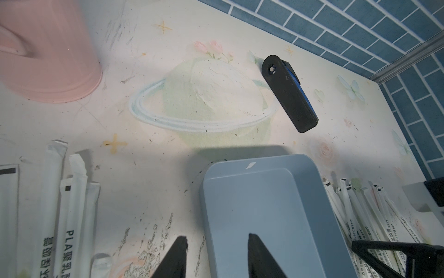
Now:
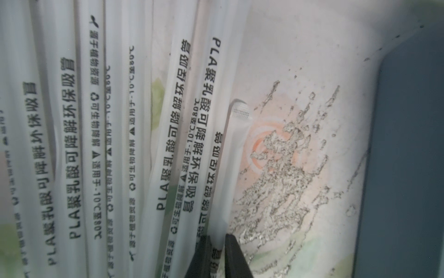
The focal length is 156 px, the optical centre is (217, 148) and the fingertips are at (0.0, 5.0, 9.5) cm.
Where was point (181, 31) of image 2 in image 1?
[44, 232]
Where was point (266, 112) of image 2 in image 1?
[123, 253]
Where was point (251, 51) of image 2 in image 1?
[104, 217]
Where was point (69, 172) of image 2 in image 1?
out of view
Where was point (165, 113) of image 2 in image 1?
out of view
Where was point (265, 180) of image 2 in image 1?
out of view
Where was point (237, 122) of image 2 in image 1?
[98, 273]
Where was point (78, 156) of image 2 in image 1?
out of view
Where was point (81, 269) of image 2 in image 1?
out of view
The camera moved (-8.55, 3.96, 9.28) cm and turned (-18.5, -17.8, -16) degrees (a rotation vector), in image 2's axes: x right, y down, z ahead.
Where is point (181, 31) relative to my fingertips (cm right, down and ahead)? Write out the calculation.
Same point in image 1: (44, 232)
Lens distortion: small, but non-square pixels can throw off triangulation
Estimated depth ≈ 8.8 cm
Right of the camera ≈ -2.0 cm
Down from the camera ≈ -6.2 cm
From the fingertips = (right, down, depth) - fingertips = (-2.0, -6.2, 8.8) - (0.0, 5.0, 9.5) = (-2.0, -11.2, -0.7) cm
Would closing now pinch that exact spot? no
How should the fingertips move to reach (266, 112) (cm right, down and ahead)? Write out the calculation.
Same point in image 1: (123, 253)
Lens distortion: small
With the camera's turn undone = (123, 253) rotated by (18.5, 17.8, 16) degrees = (174, 167)
Parallax in x = 174 - 266 = -92 px
Pixels from centre = 174 - 217 = -43 px
Depth = (focal length × move right - pixels from centre × move ahead) / parallax = (156 × (-8.55) - (-43) × 9.28) / (-92) = (-1333.8 - (-399.04)) / (-92) = -934.76 / (-92) = 10.2 cm
Right of the camera = (x - centre x) × depth / focal length = (266 - 217) × 10.2 / 156 = 3.2 cm
Down from the camera = (y - centre y) × depth / focal length = (112 - 148) × 10.2 / 156 = -2.4 cm
From the fingertips = (right, down, depth) - fingertips = (3.2, -2.4, 10.2) - (0.0, 5.0, 9.5) = (3.2, -7.4, 0.7) cm
Would closing now pinch that exact spot? no
